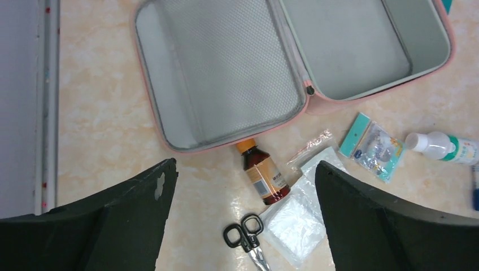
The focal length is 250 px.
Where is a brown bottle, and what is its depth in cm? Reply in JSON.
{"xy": [271, 186], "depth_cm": 34.0}
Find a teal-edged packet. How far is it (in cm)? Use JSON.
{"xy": [370, 146], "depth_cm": 39.8}
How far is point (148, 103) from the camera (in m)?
0.381
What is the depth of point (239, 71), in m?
0.339
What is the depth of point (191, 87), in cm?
35.3
